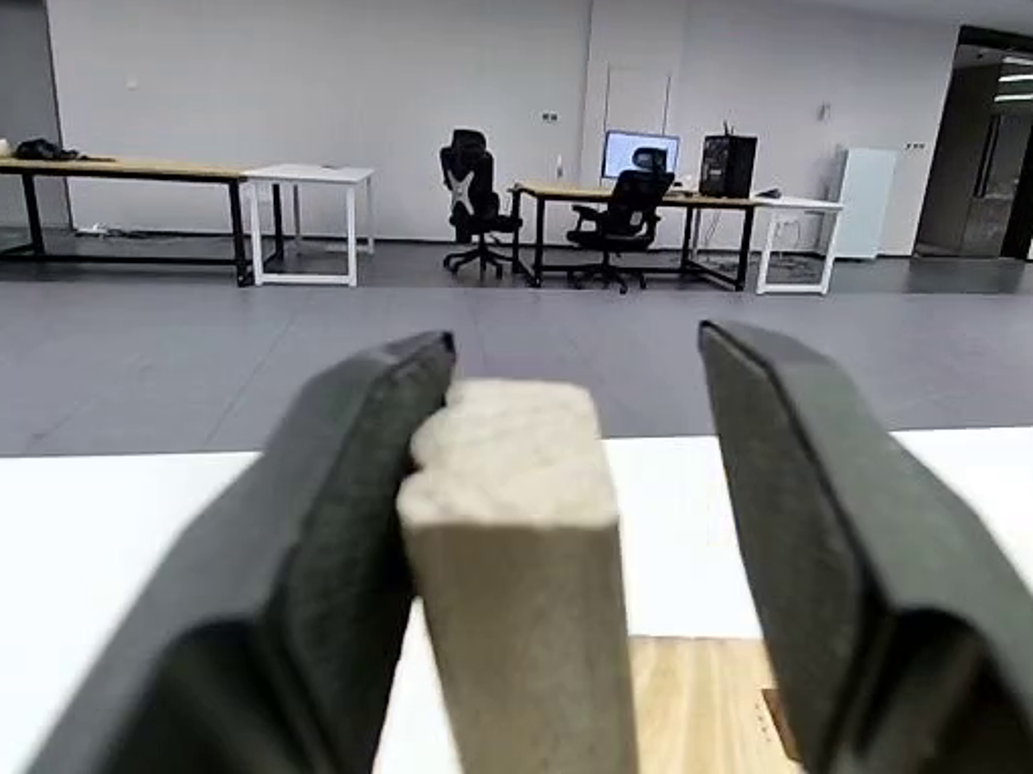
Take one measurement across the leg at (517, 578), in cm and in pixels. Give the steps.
True size ≈ 2.4 cm
Edges: (417, 586), (621, 570)
Size in the image = √((621 - 417)² + (586 - 570)²) = 205 px
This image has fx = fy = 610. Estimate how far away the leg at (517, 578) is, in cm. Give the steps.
Distance = focal length · true size / size in the image = 610 · 2.4 / 205 = 7.1 cm
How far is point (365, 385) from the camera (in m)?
0.07
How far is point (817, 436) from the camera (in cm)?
6.7
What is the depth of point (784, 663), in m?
0.08
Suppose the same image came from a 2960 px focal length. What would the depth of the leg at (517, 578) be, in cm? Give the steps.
Distance = focal length · true size / size in the image = 2960 · 2.4 / 205 = 34.7 cm
